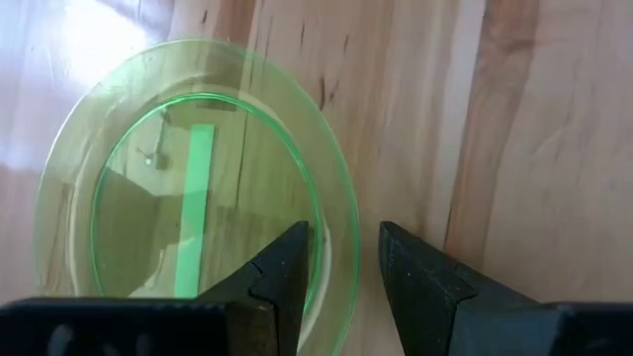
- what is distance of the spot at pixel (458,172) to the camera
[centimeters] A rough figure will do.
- 11 centimeters
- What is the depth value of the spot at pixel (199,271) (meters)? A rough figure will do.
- 0.14 meters
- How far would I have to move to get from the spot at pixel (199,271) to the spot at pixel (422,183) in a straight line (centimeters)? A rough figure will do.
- 10 centimeters
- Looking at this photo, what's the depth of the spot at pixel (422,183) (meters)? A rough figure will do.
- 0.11 meters
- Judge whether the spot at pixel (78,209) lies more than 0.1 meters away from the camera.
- Yes
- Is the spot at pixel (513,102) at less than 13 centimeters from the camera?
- Yes
